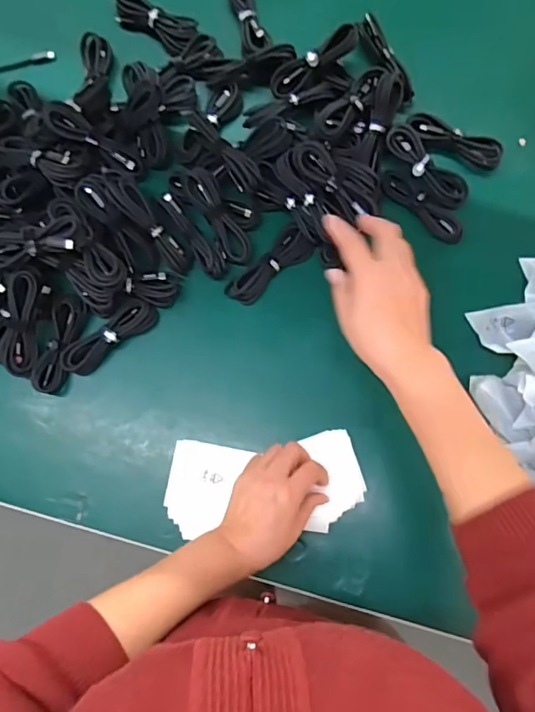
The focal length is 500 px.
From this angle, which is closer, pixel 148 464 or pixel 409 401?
pixel 409 401

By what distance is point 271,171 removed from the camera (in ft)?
1.88

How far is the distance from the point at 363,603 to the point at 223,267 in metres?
0.39

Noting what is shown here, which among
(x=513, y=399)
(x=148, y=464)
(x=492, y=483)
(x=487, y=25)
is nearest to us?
(x=492, y=483)

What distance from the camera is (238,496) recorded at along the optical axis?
1.544 ft

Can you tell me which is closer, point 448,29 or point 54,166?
point 54,166

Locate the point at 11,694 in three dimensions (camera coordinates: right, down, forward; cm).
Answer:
(-15.1, 20.0, 28.6)

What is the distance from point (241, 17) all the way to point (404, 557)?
0.66m

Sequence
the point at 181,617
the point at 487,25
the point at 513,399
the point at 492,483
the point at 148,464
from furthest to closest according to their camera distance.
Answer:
the point at 487,25, the point at 148,464, the point at 513,399, the point at 181,617, the point at 492,483

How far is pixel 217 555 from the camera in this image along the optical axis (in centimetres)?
42.2

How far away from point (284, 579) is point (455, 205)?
0.45 meters

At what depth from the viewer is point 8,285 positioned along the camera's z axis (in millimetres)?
545

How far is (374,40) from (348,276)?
349 millimetres

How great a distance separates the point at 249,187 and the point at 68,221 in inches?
7.43

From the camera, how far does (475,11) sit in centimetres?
83.8

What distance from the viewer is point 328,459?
0.52 metres

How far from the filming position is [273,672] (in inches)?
9.15

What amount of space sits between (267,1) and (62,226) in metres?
0.61

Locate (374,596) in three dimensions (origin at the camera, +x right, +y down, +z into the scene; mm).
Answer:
(109, 246, 487)

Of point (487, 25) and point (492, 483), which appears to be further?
point (487, 25)

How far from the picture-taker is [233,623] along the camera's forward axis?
1.245ft

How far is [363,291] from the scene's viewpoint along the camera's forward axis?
42.4 centimetres

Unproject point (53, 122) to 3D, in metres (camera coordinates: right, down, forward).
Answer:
(-0.228, -0.248, 0.570)
